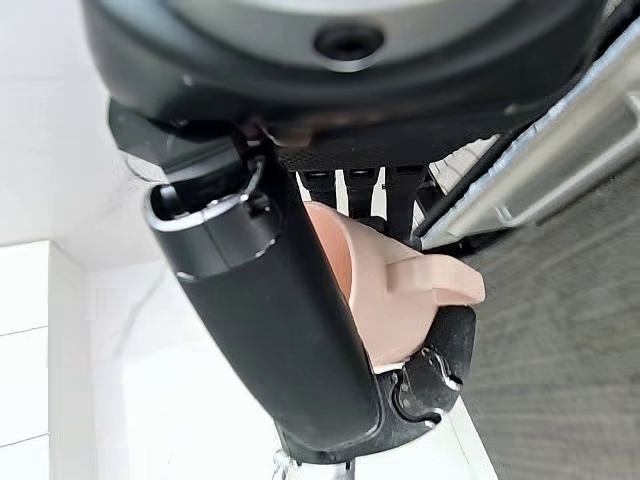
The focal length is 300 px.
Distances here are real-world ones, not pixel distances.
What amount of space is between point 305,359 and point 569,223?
0.938m

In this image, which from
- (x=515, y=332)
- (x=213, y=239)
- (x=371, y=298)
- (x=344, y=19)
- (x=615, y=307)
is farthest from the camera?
(x=515, y=332)

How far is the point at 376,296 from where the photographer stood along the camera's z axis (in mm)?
142

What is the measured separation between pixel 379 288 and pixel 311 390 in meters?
0.066

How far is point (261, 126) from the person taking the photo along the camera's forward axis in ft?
0.209

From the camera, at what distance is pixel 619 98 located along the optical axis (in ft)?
0.767

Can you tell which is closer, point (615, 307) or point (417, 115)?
point (417, 115)

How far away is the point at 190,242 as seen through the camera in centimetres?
6.8

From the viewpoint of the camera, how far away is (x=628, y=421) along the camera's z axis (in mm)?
726

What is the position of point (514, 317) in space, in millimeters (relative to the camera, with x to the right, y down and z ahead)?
(619, 215, 961)

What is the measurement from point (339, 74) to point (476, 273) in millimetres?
141

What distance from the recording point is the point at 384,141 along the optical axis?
2.74 inches

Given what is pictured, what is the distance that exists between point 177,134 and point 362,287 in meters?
0.098

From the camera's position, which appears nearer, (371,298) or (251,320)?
(251,320)

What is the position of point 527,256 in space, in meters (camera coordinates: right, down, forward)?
(0.606, 0.018, 0.882)

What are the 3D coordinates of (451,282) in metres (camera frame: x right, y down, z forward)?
(0.065, 0.016, 0.150)

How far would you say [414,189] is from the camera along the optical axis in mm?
122

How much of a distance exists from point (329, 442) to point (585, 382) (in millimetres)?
1033

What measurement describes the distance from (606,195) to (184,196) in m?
0.924

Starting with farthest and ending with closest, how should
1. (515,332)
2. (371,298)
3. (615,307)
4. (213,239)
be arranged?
(515,332) > (615,307) > (371,298) > (213,239)

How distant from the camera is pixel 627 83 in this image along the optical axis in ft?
0.722

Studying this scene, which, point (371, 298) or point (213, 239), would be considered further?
point (371, 298)

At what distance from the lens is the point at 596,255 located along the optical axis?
72.4cm
